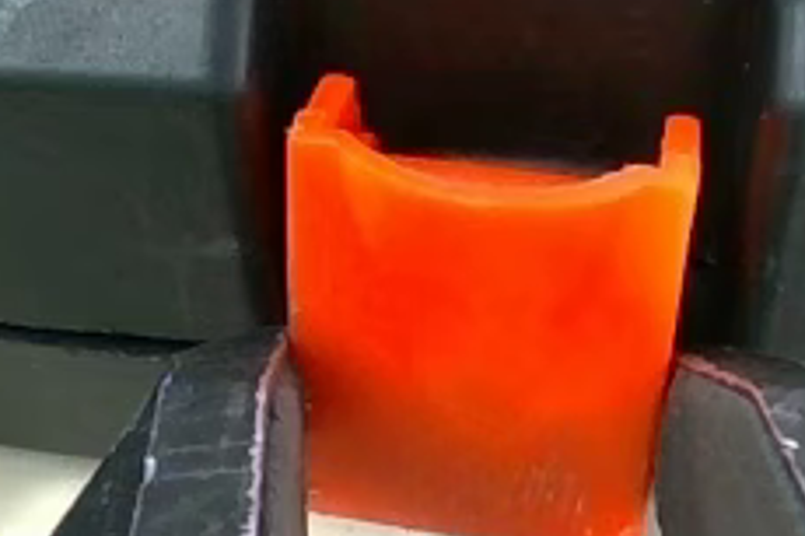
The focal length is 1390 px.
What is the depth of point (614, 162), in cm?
11.0
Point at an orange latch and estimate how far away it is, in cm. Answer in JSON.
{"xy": [477, 306], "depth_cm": 9.9}
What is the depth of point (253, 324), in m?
0.115
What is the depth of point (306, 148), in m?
0.097
